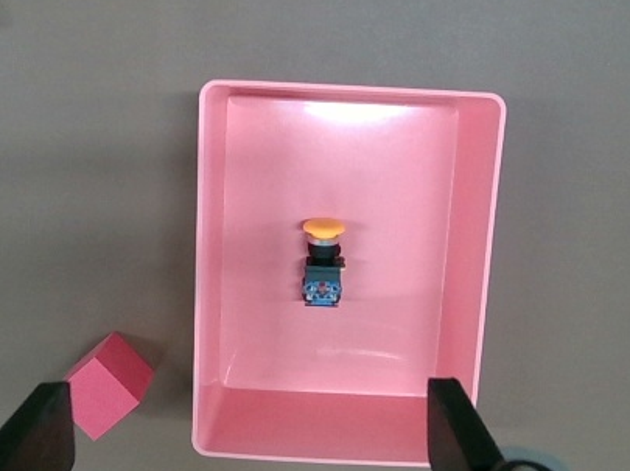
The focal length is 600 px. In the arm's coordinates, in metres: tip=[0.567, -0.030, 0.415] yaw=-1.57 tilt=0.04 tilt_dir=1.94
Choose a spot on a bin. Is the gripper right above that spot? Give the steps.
Bin: at (481, 247)
Where the gripper would land: (289, 177)
Offset right in the picture ~ 0.159 m
Offset up in the picture ~ -0.048 m
Picture right, in the arm's axes = (cos(yaw), sin(yaw)) = (cos(-1.57), sin(-1.57)) = (0.001, -1.000)
Picture up, in the arm's axes = (-sin(yaw), cos(yaw)) = (1.000, 0.001)
Move = offset right * picture right + offset up * picture up = 0.159 * (0.001, -1.000) + (-0.048) * (1.000, 0.001) = (-0.048, -0.159) m
Target = tip + move = (0.567, -0.030) + (-0.048, -0.159) = (0.519, -0.189) m
Length of the move = sqrt((-0.048)**2 + (-0.159)**2) = 0.166 m
Lined up (within 0.02 m)? 0.166 >= 0.02, so no
